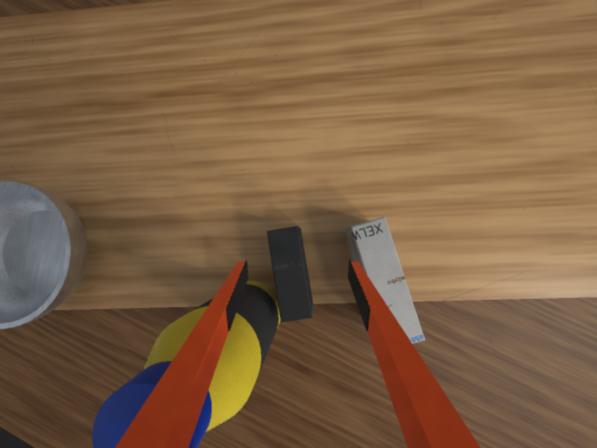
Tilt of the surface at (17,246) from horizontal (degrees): 0
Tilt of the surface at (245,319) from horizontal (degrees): 90
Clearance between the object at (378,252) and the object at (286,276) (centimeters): 3.1
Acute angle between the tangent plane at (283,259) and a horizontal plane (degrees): 0
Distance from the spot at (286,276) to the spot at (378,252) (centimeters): 5.6
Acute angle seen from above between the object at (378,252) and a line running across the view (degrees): 73
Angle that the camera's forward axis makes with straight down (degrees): 5
